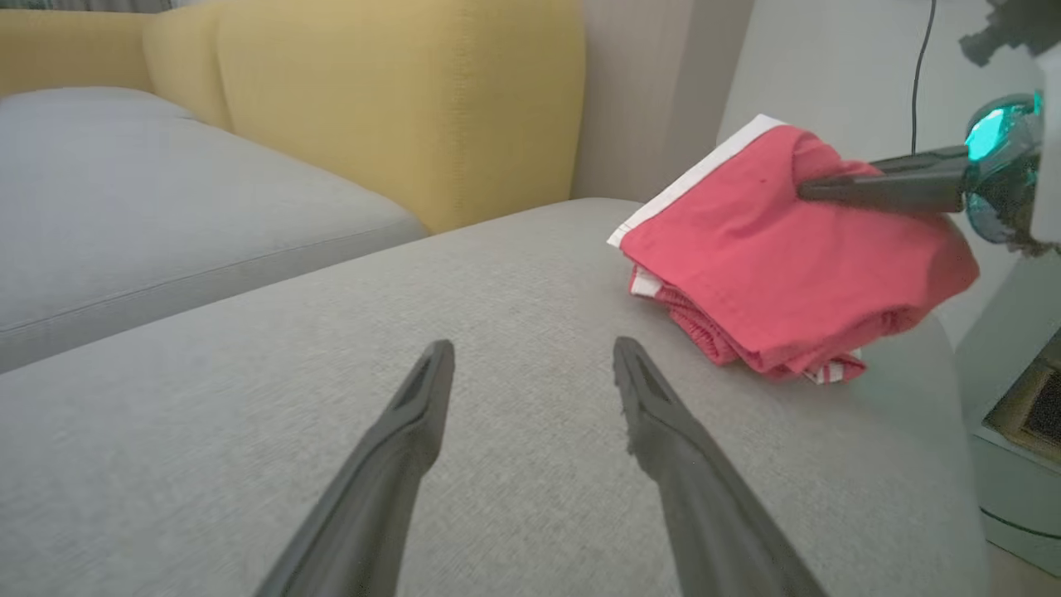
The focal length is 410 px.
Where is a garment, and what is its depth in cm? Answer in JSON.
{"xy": [787, 274], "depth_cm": 24.2}
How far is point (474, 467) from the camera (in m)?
0.184
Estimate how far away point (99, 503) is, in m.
0.152
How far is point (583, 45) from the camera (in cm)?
67.1
